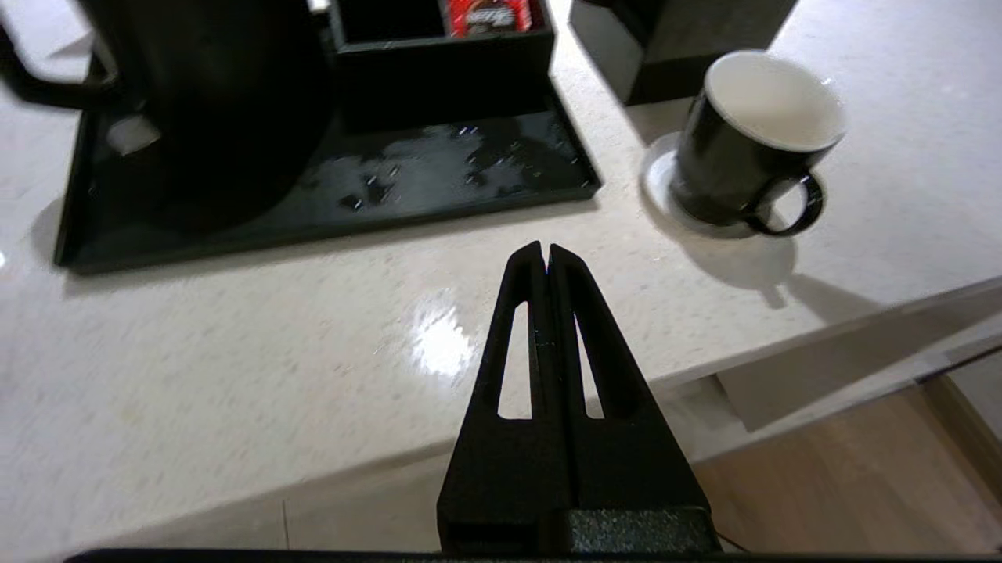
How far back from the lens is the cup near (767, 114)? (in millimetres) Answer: ~362mm
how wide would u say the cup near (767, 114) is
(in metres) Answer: ~0.083m
